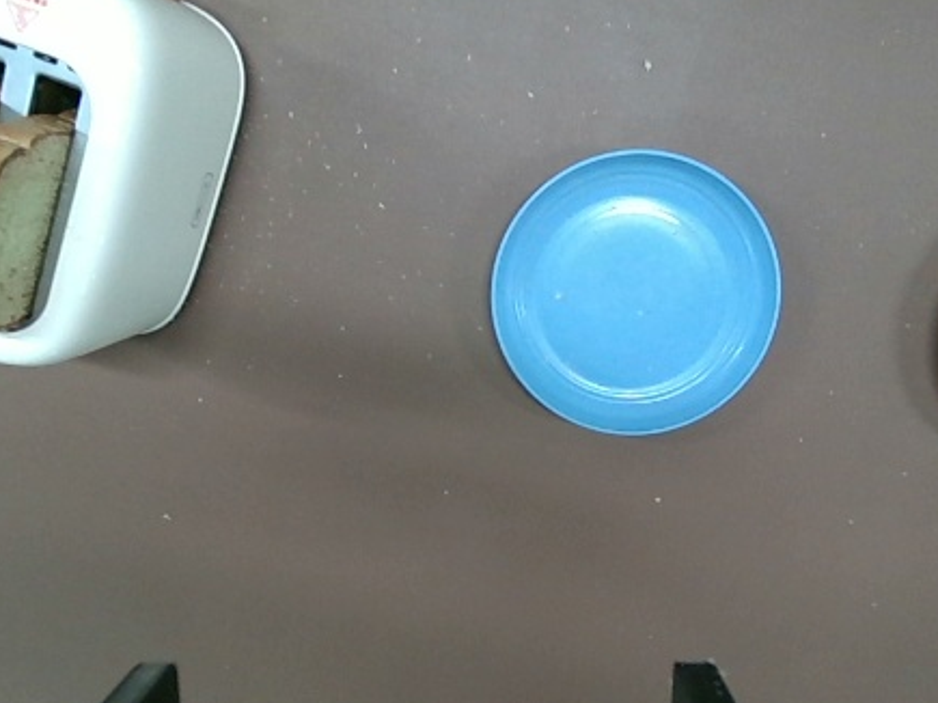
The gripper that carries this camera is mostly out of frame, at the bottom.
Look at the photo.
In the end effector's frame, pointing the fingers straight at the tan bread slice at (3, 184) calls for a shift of 21.0 centimetres to the left and 12.6 centimetres up.
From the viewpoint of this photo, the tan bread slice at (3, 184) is 38.1 centimetres away.
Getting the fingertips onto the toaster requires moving 22.5 centimetres to the left, 21.5 centimetres up and 27.3 centimetres forward.
